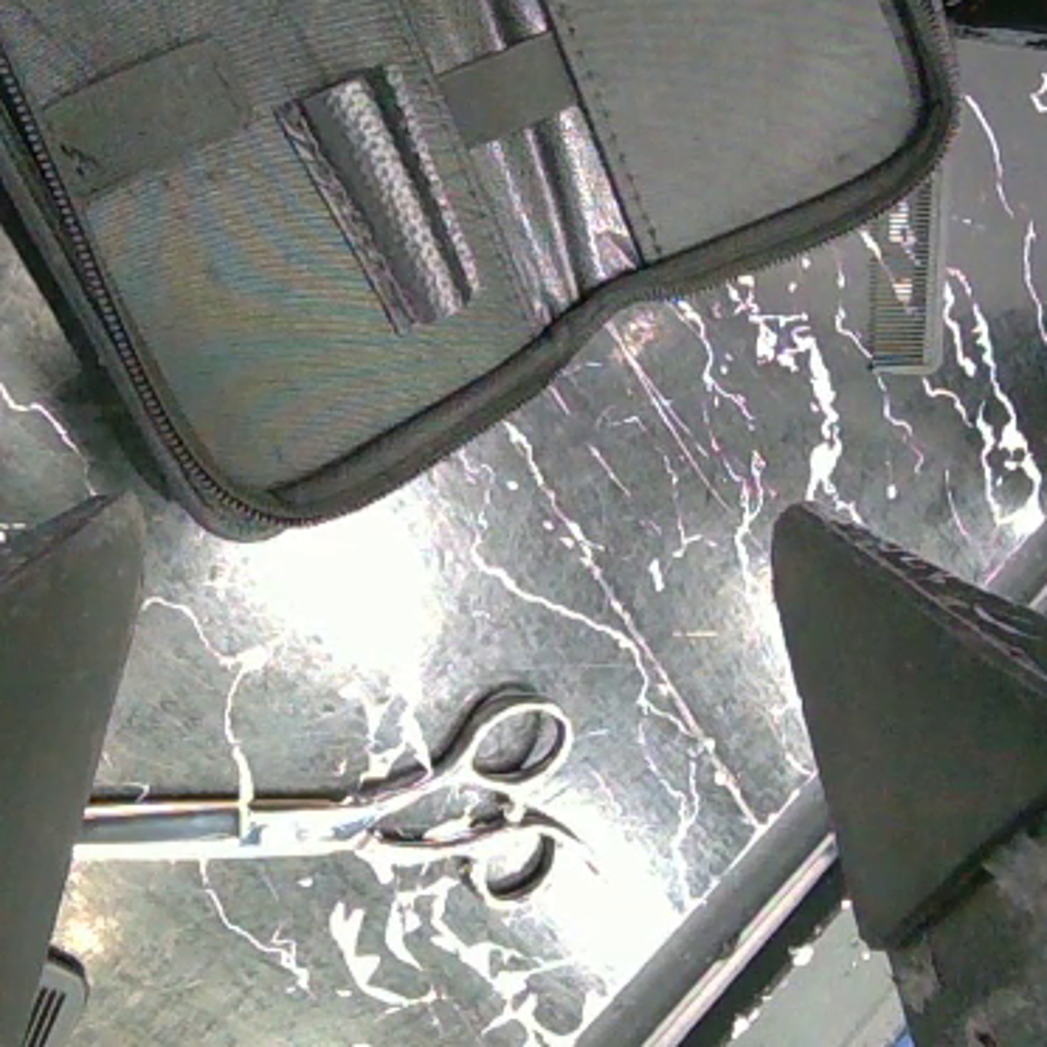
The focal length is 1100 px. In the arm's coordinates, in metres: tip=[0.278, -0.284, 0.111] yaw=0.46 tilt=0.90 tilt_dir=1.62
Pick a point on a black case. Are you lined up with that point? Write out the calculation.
Black case: at (381, 40)
Going straight down, the gripper lands at: (275, 459)
Error right in the image ≈ 0.024 m
Error up in the image ≈ 0.087 m
Image right, in the arm's axes = (cos(yaw), sin(yaw)) = (cos(0.46), sin(0.46)) = (0.896, 0.444)
Image up, in the arm's axes = (-sin(yaw), cos(yaw)) = (-0.444, 0.896)
Move = error right * image right + error up * image up = 0.024 * (0.896, 0.444) + 0.087 * (-0.444, 0.896) = (-0.017, 0.089) m
Goal = tip + move = (0.278, -0.284) + (-0.017, 0.089) = (0.261, -0.195) m
Distance to move = sqrt((-0.017)^2 + 0.089^2) = 0.091 m
Lined up (within 0.02 m)? 0.091 >= 0.02, so no
